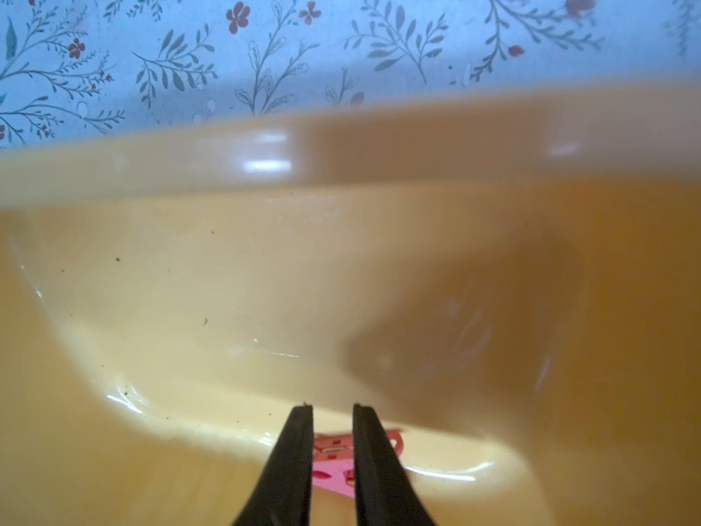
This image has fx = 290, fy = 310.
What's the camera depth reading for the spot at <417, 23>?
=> Approximately 149mm.
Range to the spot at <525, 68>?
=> Approximately 140mm.
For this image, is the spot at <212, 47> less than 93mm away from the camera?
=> No.
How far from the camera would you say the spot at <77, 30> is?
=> Approximately 193mm.
